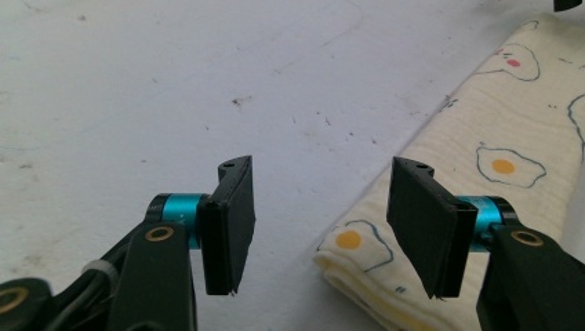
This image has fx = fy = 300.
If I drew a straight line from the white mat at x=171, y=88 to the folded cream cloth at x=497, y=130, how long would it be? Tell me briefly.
Straight line: 20.0 centimetres.
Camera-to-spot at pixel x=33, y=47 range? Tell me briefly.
20.8 centimetres or so.
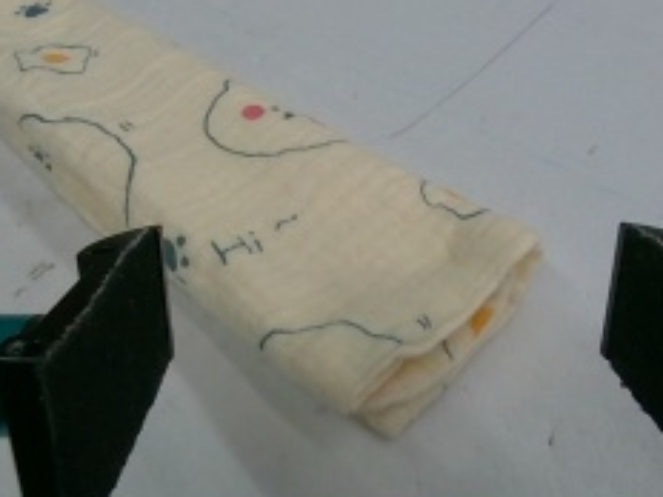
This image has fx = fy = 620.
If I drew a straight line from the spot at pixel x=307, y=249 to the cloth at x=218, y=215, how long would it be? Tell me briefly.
Straight line: 2.8 centimetres.
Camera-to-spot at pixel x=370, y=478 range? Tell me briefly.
14.7 centimetres or so.
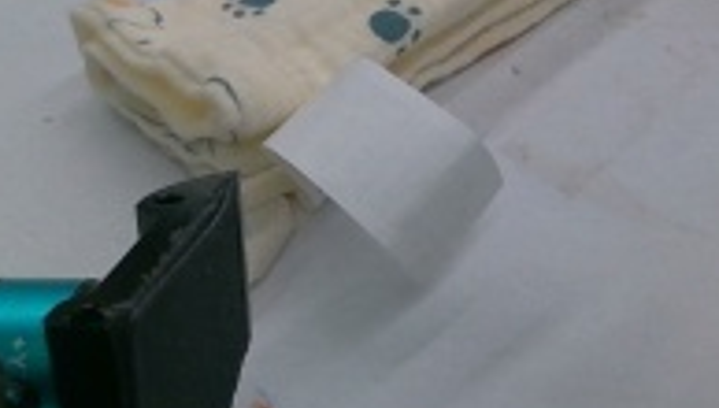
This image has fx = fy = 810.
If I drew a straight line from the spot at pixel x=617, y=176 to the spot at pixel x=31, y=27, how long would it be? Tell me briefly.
Straight line: 18.0 centimetres.
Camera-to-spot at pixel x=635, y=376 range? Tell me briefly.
16.5 centimetres or so.
